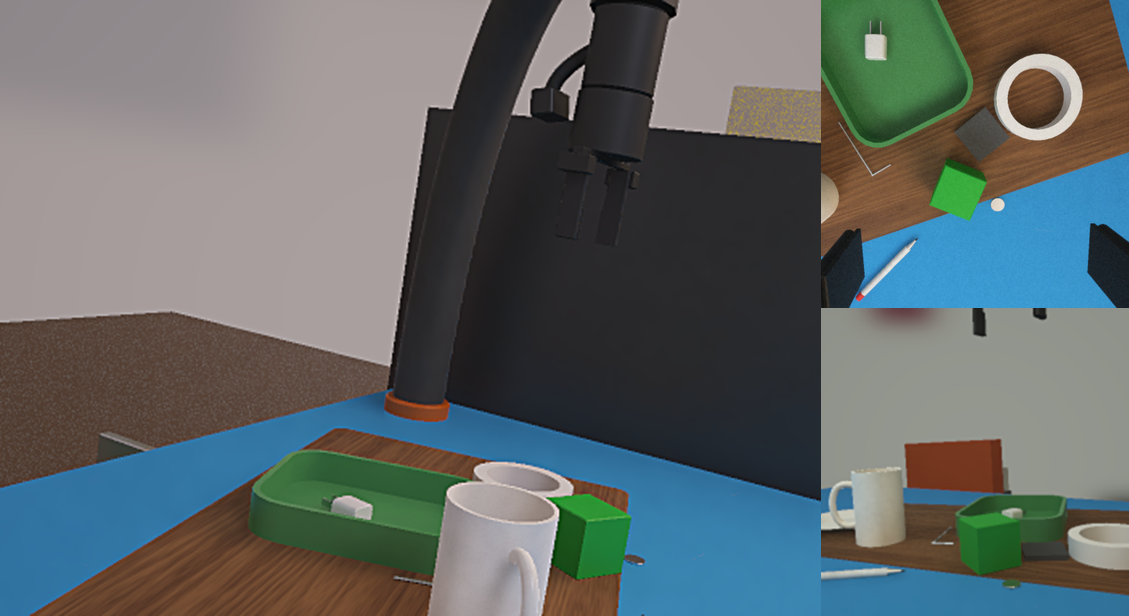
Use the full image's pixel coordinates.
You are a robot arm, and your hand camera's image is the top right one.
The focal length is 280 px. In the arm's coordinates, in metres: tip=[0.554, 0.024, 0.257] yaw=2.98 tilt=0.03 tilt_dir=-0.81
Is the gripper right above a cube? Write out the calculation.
Cube: at (958, 189)
Spot straight below the gripper: (962, 149)
Error right in the image ≈ -0.006 m
Error up in the image ≈ -0.040 m
Image right, in the arm's axes = (cos(yaw), sin(yaw)) = (cos(2.98), sin(2.98)) = (-0.987, 0.161)
Image up, in the arm's axes = (-sin(yaw), cos(yaw)) = (-0.161, -0.987)
Move = error right × image right + error up × image up = -0.006 × (-0.987, 0.161) + (-0.040) × (-0.161, -0.987) = (0.012, 0.039) m
New position = tip + move = (0.554, 0.024) + (0.012, 0.039) = (0.566, 0.063) m
Length of the move = √(0.012² + 0.039²) = 0.041 m
Lined up (within 0.02 m)? 0.041 ≥ 0.02, so no
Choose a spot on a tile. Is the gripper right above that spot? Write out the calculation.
Tile: at (982, 134)
Spot straight below the gripper: (962, 149)
Error right in the image ≈ 0.027 m
Error up in the image ≈ 0.021 m
Image right, in the arm's axes = (cos(yaw), sin(yaw)) = (cos(2.98), sin(2.98)) = (-0.987, 0.161)
Image up, in the arm's axes = (-sin(yaw), cos(yaw)) = (-0.161, -0.987)
Move = error right × image right + error up × image up = 0.027 × (-0.987, 0.161) + 0.021 × (-0.161, -0.987) = (-0.030, -0.016) m
New position = tip + move = (0.554, 0.024) + (-0.030, -0.016) = (0.524, 0.008) m
Length of the move = √((-0.030)² + (-0.016)²) = 0.034 m
Lined up (within 0.02 m)? 0.034 ≥ 0.02, so no
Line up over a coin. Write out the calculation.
Coin: at (997, 204)
Spot straight below the gripper: (962, 149)
Error right in the image ≈ 0.047 m
Error up in the image ≈ -0.076 m
Image right, in the arm's axes = (cos(yaw), sin(yaw)) = (cos(2.98), sin(2.98)) = (-0.987, 0.161)
Image up, in the arm's axes = (-sin(yaw), cos(yaw)) = (-0.161, -0.987)
Move = error right × image right + error up × image up = 0.047 × (-0.987, 0.161) + (-0.076) × (-0.161, -0.987) = (-0.034, 0.083) m
New position = tip + move = (0.554, 0.024) + (-0.034, 0.083) = (0.520, 0.107) m
Length of the move = √((-0.034)² + 0.083²) = 0.090 m
Already lined up (within 0.02 m)? 0.090 ≥ 0.02, so no
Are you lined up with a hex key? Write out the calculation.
Hex key: at (860, 155)
Spot straight below the gripper: (962, 149)
Error right in the image ≈ -0.137 m
Error up in the image ≈ -0.004 m
Image right, in the arm's axes = (cos(yaw), sin(yaw)) = (cos(2.98), sin(2.98)) = (-0.987, 0.161)
Image up, in the arm's axes = (-sin(yaw), cos(yaw)) = (-0.161, -0.987)
Move = error right × image right + error up × image up = -0.137 × (-0.987, 0.161) + (-0.004) × (-0.161, -0.987) = (0.136, -0.018) m
New position = tip + move = (0.554, 0.024) + (0.136, -0.018) = (0.690, 0.006) m
Length of the move = √(0.136² + (-0.018)²) = 0.137 m
Lined up (within 0.02 m)? 0.137 ≥ 0.02, so no
